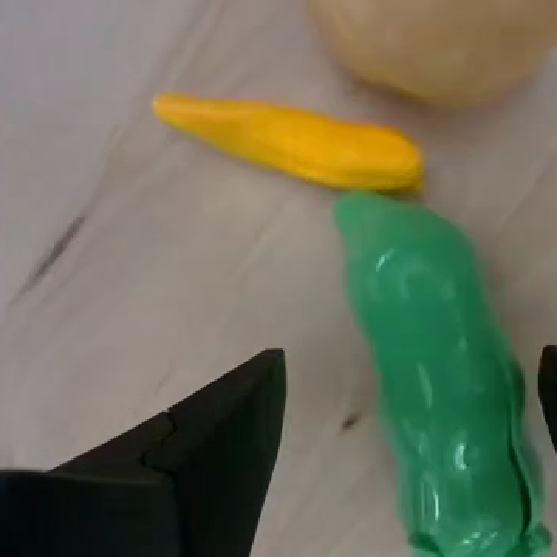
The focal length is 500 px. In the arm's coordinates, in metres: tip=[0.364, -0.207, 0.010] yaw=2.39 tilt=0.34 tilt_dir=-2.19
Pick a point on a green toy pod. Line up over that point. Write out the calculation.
Green toy pod: at (452, 379)
Going straight down, the gripper lands at: (402, 371)
Offset right in the picture ≈ 0.009 m
Offset up in the picture ≈ 0.001 m
Picture right, in the arm's axes = (cos(yaw), sin(yaw)) = (cos(2.39), sin(2.39)) = (-0.731, 0.683)
Picture up, in the arm's axes = (-sin(yaw), cos(yaw)) = (-0.683, -0.731)
Move = offset right × picture right + offset up × picture up = 0.009 × (-0.731, 0.683) + 0.001 × (-0.683, -0.731) = (-0.007, 0.005) m
Target = tip + move = (0.364, -0.207) + (-0.007, 0.005) = (0.357, -0.202) m
Length of the move = √((-0.007)² + 0.005²) = 0.009 m
Lined up already (within 0.02 m)? 0.009 < 0.02, so yes
